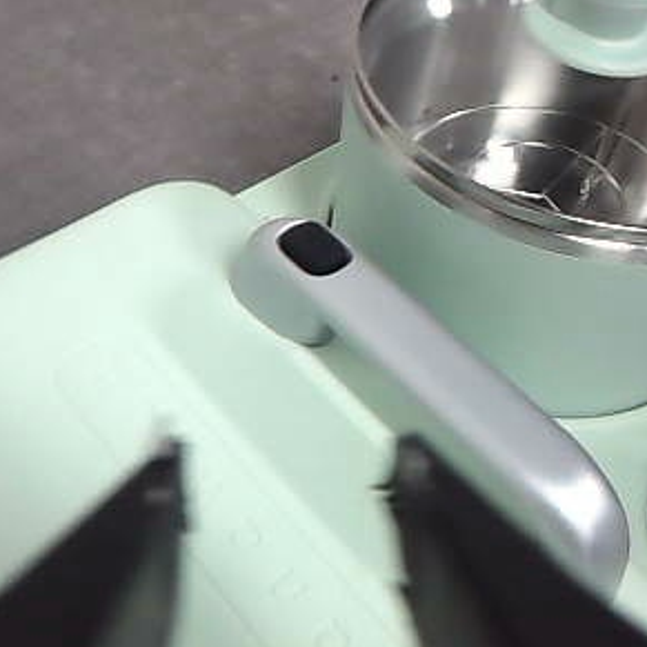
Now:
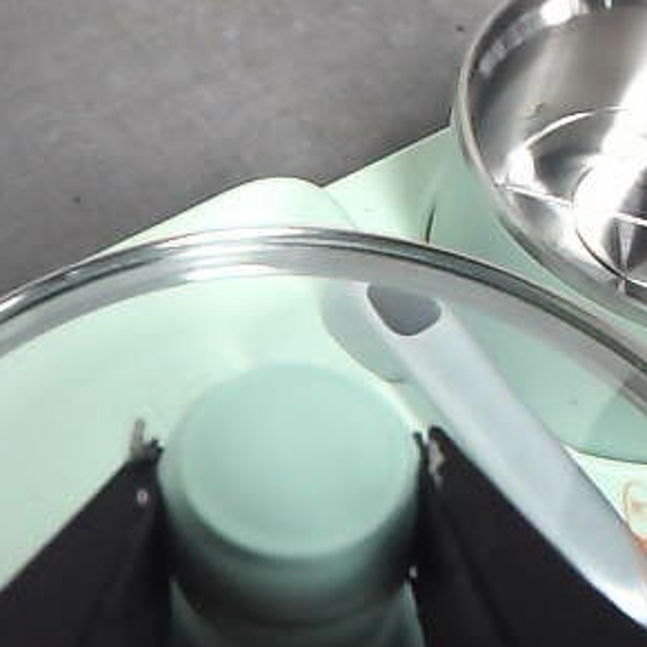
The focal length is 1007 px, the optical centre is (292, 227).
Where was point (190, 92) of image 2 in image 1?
[74, 147]
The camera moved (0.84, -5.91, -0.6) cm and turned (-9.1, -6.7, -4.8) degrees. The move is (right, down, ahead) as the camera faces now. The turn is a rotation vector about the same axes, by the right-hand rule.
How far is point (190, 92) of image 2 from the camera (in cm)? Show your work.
Same point in image 1: (74, 147)
Lens distortion: small
Corrected for the turn = (74, 147) rotated by (9.1, 6.7, 4.8) degrees = (205, -28)
Disparity in y = -28 - 92 = -120 px
Pixels from centre = -28 - 227 = -255 px
Depth = (focal length * move down - pixels from centre * move ahead) / disparity = (1007 * (-5.91) - (-255) * (-0.6)) / (-120) = (-5951.37 - 153) / (-120) = -6104.37 / (-120) = 50.9 cm
